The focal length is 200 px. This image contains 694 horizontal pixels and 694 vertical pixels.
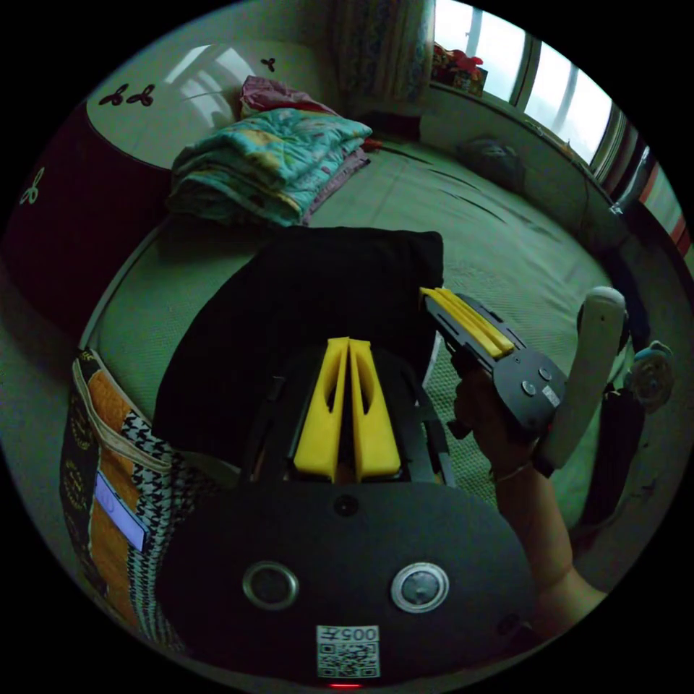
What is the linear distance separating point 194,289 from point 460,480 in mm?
507

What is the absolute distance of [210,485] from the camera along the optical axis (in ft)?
0.931

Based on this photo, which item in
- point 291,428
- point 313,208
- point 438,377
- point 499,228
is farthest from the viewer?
point 499,228

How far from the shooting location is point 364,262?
22.3 centimetres

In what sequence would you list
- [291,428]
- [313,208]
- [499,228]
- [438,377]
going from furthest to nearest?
1. [499,228]
2. [313,208]
3. [438,377]
4. [291,428]

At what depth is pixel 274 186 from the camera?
10.07 inches

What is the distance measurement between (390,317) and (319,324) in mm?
78

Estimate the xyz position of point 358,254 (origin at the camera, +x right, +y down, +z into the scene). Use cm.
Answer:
(0.9, -11.7, 22.4)

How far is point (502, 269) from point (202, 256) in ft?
2.051

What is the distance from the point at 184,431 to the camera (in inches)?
6.62

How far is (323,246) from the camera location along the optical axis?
0.721ft

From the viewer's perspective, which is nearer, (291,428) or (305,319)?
(291,428)

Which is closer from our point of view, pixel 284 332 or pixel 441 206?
pixel 284 332

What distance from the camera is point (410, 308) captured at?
22.5 cm

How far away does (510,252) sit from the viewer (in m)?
0.386

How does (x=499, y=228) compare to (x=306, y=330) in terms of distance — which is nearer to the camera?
(x=306, y=330)

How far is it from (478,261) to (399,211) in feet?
0.696

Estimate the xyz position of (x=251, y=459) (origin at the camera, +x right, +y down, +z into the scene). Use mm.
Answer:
(-35, 38, 62)

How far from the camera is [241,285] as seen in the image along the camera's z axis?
19.6cm

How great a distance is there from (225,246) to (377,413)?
0.416m

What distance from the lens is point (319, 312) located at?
0.202m

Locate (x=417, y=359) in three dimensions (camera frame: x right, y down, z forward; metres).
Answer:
(0.077, 0.007, 0.225)

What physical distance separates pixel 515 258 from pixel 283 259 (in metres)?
0.544
